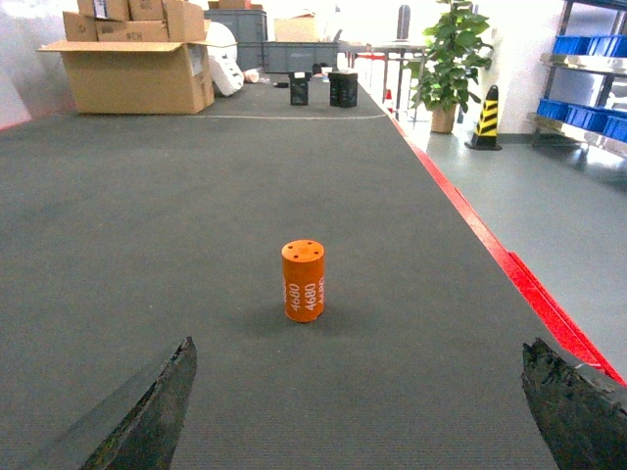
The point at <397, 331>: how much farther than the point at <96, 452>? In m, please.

about 0.353 meters

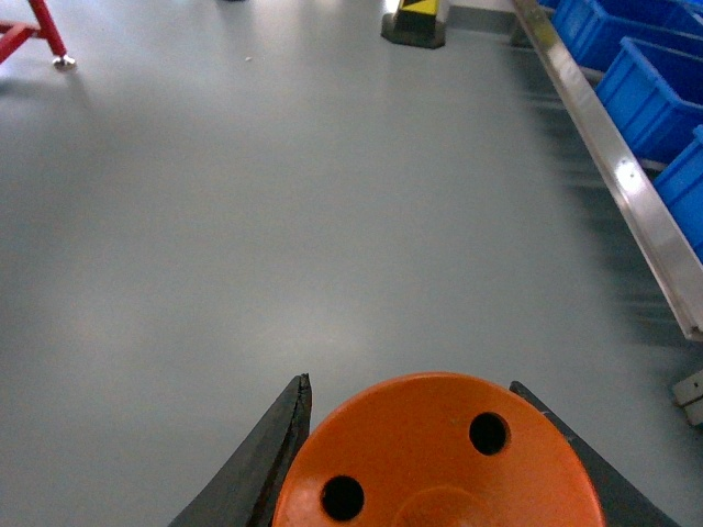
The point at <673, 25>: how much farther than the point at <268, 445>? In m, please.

about 1.665 meters

